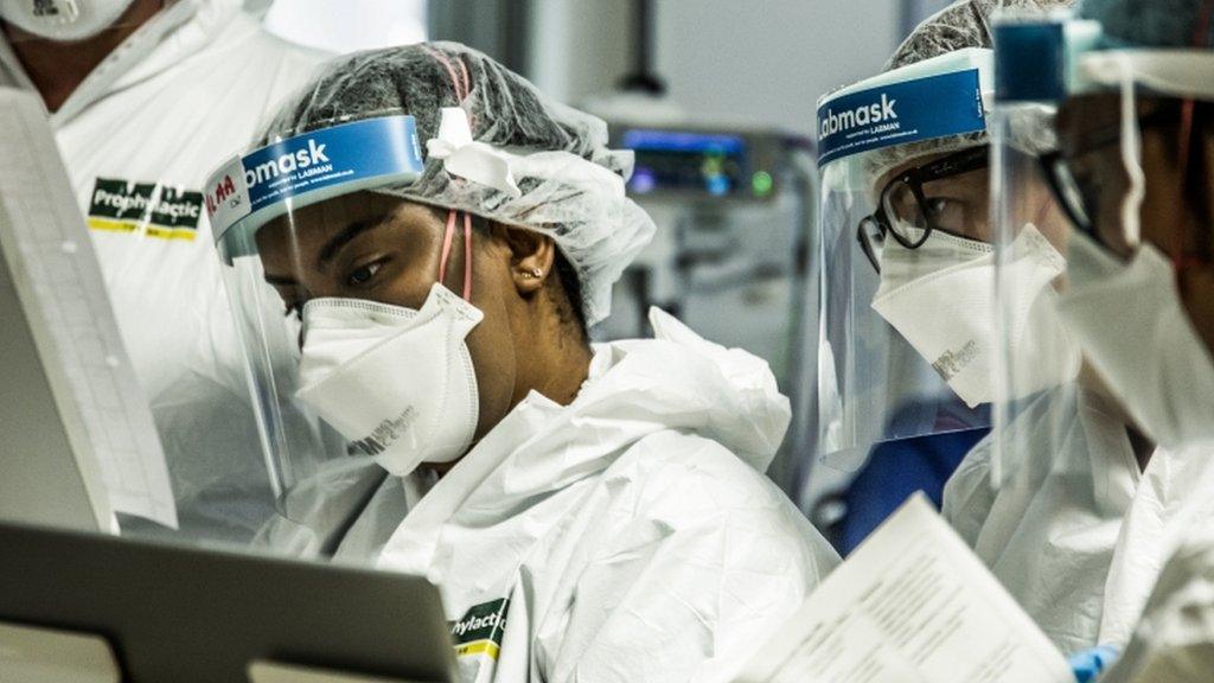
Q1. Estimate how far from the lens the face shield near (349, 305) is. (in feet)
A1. 5.3 feet

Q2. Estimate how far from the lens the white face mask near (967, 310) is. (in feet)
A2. 5.0 feet

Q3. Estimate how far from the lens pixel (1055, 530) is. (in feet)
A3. 4.8 feet

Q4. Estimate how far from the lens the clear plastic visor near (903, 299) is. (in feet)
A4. 5.1 feet

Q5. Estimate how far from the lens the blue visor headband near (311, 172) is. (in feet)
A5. 5.2 feet

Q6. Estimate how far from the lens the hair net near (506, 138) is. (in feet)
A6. 5.4 feet

